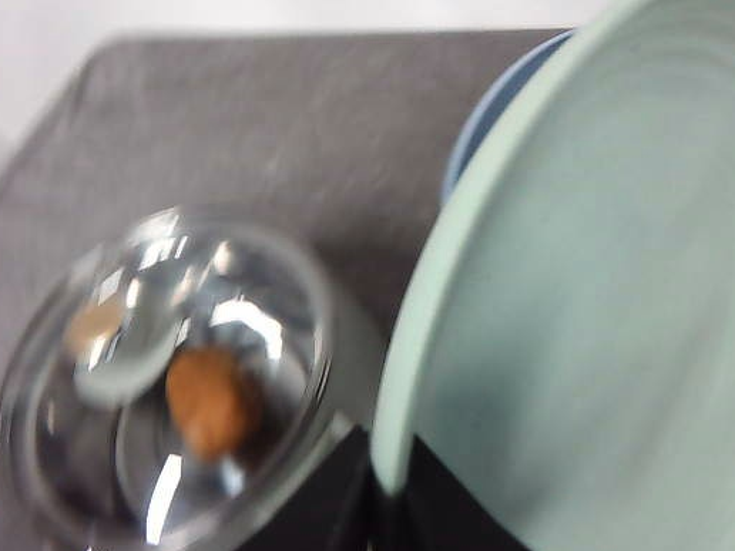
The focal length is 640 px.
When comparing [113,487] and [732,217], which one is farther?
[113,487]

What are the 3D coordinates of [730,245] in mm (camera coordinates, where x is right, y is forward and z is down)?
(101, 179, -8)

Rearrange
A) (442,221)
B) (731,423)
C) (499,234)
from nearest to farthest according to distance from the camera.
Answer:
(442,221) < (499,234) < (731,423)

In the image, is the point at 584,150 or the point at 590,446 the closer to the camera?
the point at 584,150

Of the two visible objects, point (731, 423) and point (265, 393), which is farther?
point (265, 393)

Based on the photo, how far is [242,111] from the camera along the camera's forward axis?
73.9cm

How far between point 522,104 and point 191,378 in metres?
0.375

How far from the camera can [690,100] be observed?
0.146m

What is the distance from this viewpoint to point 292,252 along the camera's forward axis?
0.409m

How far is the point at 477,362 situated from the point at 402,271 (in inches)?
16.08

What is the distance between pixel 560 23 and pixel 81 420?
0.546m

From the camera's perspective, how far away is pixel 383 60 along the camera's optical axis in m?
0.692

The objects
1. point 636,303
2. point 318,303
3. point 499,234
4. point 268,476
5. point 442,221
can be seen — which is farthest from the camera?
point 318,303

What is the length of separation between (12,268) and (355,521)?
76.0 cm

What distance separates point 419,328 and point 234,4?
79.2cm

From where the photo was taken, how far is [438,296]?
0.097m

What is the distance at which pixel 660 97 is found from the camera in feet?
0.458

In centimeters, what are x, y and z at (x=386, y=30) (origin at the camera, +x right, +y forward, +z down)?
(2.1, 71.8, -26.9)

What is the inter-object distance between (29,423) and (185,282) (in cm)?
13.6

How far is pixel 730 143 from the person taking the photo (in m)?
0.161

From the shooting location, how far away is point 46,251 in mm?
733

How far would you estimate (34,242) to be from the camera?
2.453 feet

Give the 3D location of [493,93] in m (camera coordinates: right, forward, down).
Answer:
(0.067, 0.344, -0.097)
